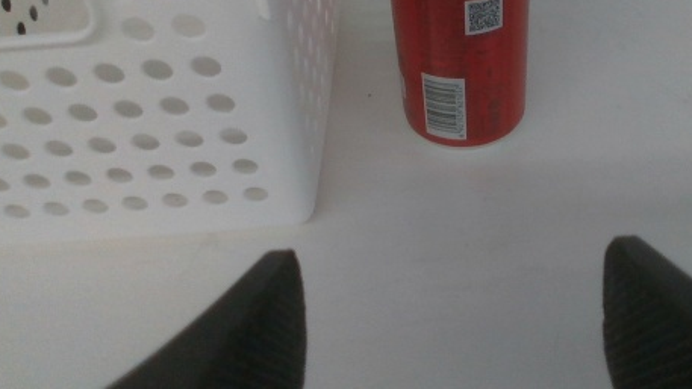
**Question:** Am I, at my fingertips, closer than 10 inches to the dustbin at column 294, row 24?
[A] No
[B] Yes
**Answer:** B

